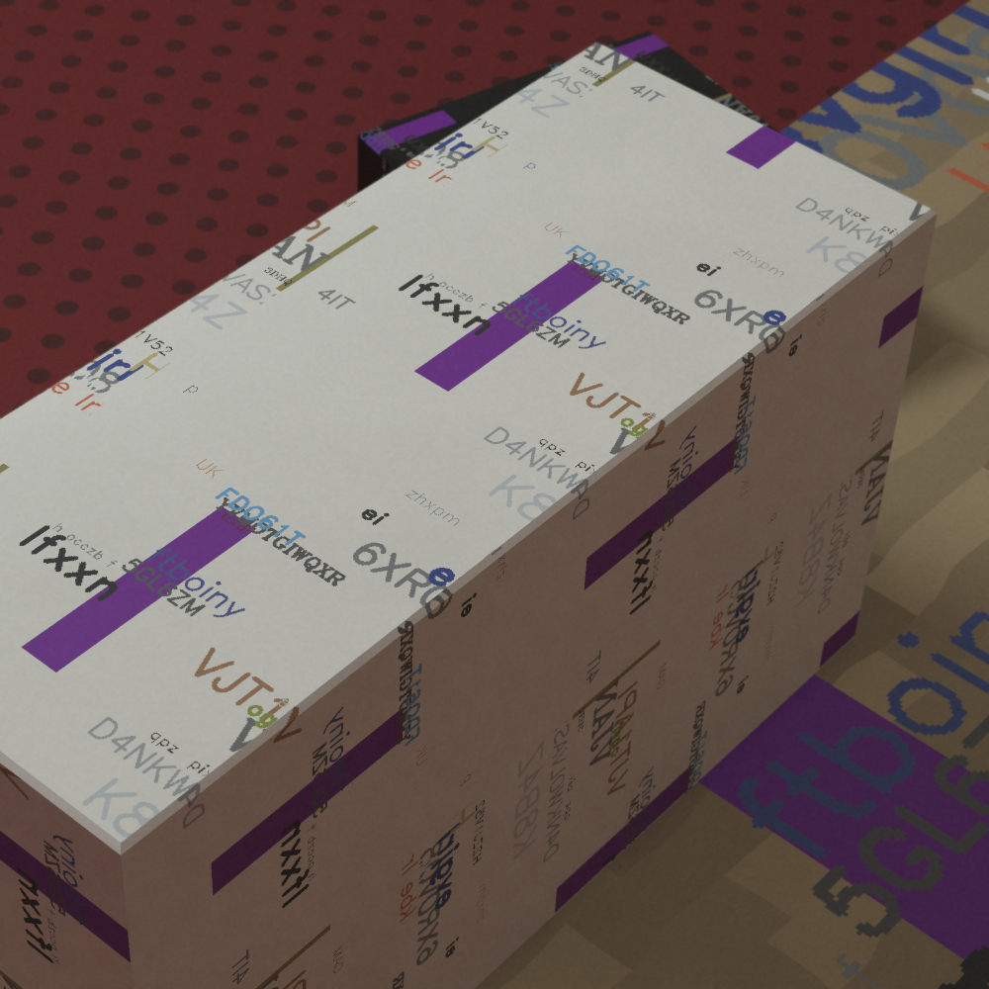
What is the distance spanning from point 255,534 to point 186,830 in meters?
0.044

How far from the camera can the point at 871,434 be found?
0.403 metres

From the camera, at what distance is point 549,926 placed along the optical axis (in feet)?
1.296

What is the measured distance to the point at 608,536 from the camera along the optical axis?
345 millimetres

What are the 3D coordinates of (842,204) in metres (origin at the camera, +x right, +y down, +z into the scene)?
(0.051, -0.043, 0.380)

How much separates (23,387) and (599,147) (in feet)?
0.474

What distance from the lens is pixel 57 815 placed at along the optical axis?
11.50 inches

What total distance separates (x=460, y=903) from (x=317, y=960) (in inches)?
1.30

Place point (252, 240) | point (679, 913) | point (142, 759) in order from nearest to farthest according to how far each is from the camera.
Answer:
1. point (142, 759)
2. point (679, 913)
3. point (252, 240)

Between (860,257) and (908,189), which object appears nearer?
(860,257)

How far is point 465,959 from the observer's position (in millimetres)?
377

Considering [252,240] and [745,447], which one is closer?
[745,447]

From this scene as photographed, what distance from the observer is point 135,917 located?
29.5cm

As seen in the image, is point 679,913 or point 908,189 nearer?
point 679,913

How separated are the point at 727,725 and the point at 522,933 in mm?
51

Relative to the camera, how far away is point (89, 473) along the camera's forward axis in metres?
0.330

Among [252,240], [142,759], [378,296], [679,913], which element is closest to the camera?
[142,759]

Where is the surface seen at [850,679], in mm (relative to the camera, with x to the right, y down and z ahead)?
(60, 31, 435)

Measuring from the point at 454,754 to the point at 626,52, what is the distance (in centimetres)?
22.2

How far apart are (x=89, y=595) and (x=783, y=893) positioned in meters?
0.138

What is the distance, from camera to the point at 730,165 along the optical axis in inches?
15.18

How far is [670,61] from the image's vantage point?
520 mm

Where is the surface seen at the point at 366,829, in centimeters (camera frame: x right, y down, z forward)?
(-1.6, 4.3, 33.1)
